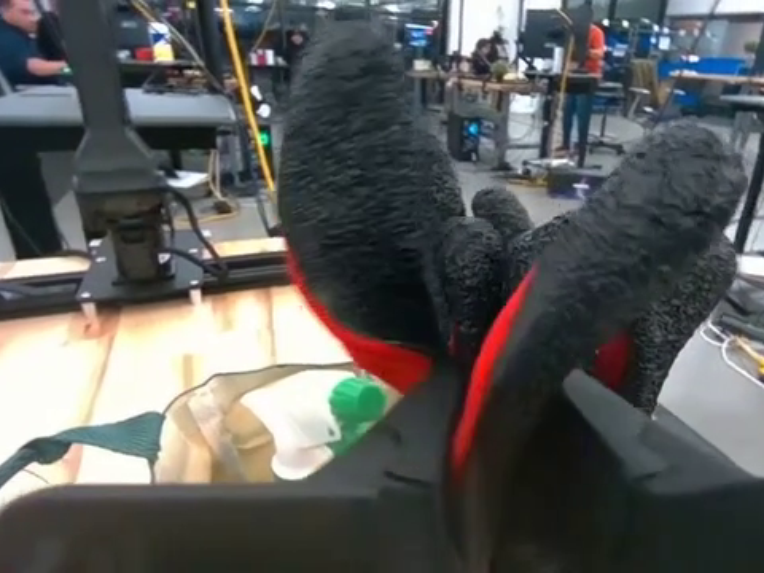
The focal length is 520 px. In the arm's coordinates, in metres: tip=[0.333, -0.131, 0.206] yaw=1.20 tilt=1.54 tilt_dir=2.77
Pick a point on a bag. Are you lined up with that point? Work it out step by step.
Bag: pixel (202, 443)
Spot straight below the gripper: (500, 376)
Offset right in the image ≈ -0.113 m
Offset up in the image ≈ 0.087 m, after correcting for the viewing angle (in raw pixels, the point is below the landing spot)
Image right, in the arm's axes = (cos(yaw), sin(yaw)) = (cos(1.20), sin(1.20)) = (0.362, 0.932)
Image up, in the arm's axes = (-sin(yaw), cos(yaw)) = (-0.932, 0.362)
Move = offset right × image right + offset up × image up = -0.113 × (0.362, 0.932) + 0.087 × (-0.932, 0.362) = (-0.122, -0.074) m
Goal = tip + move = (0.333, -0.131) + (-0.122, -0.074) = (0.211, -0.205) m
Distance to move = √((-0.122)² + (-0.074)²) = 0.143 m
Lined up (within 0.02 m)? 0.143 ≥ 0.02, so no
